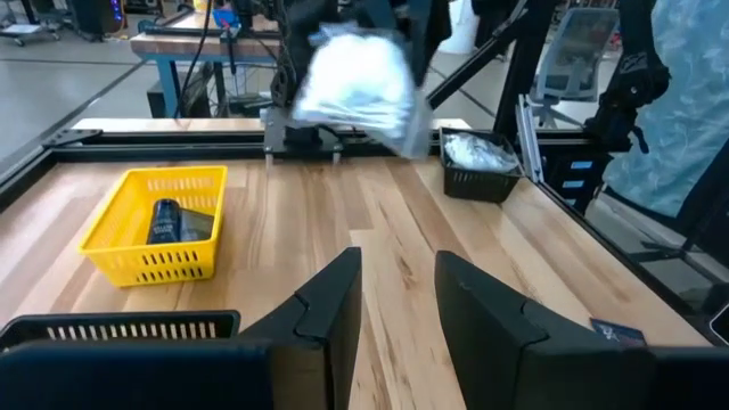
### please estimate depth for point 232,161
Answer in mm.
593 mm.

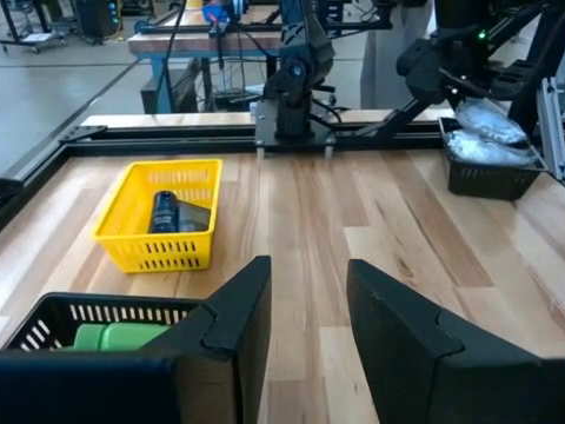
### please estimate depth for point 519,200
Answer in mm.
494 mm.

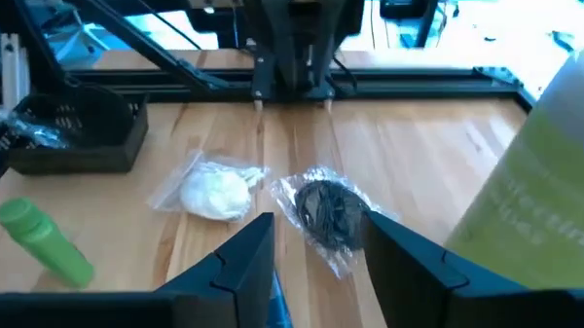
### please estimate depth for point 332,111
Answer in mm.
484 mm.

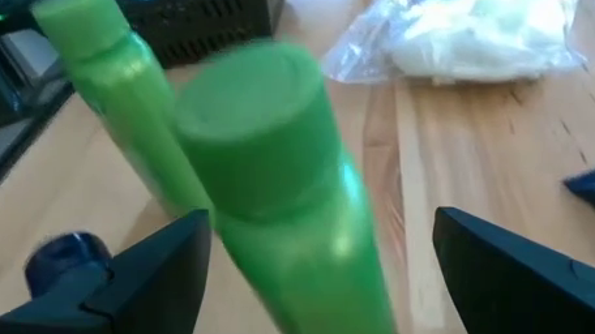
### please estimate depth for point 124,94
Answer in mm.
127 mm.

